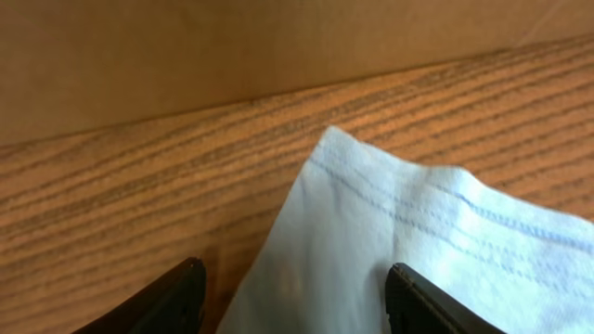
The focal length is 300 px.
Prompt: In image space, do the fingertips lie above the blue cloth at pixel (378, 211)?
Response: No.

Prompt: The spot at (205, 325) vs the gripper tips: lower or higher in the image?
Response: Lower.

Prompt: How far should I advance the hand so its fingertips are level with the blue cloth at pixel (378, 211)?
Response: 27 mm.

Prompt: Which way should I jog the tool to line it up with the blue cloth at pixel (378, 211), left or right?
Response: Right.

